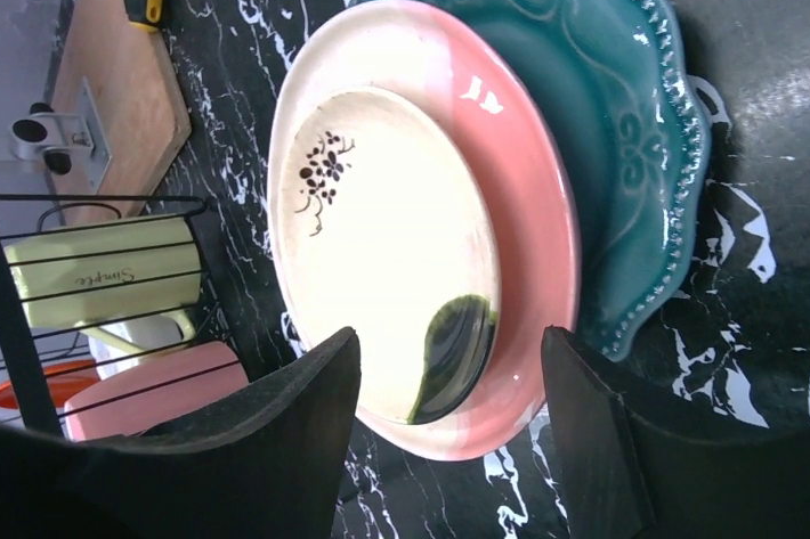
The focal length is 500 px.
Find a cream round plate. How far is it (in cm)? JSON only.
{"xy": [388, 256], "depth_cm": 23.7}
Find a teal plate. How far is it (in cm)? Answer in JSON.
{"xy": [590, 43], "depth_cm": 17.4}
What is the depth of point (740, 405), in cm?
17.8
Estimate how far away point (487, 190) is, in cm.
18.0
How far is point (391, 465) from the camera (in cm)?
32.3
